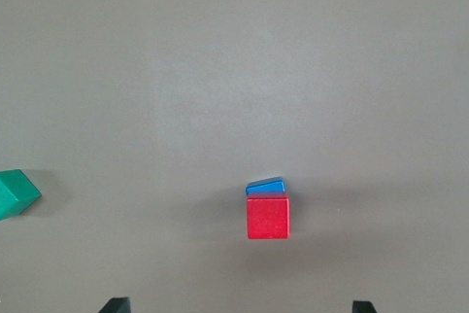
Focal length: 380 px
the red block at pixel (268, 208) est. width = 4.9 centimetres
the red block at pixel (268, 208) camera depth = 44.0 centimetres
